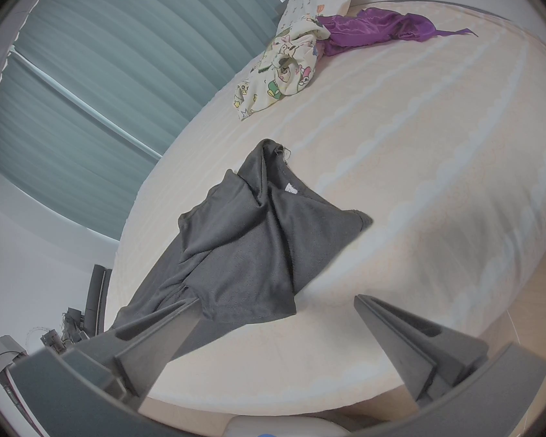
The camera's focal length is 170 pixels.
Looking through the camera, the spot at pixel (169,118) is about 123.2 centimeters away.
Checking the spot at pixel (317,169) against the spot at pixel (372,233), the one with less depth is the spot at pixel (372,233).
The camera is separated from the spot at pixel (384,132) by 14.2 centimeters.
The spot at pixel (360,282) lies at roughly 10.8 centimeters from the camera.
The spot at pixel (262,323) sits 13.8 centimeters from the camera.
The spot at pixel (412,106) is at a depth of 13.0 centimeters.
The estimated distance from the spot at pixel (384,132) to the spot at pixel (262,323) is 22.3 centimeters.
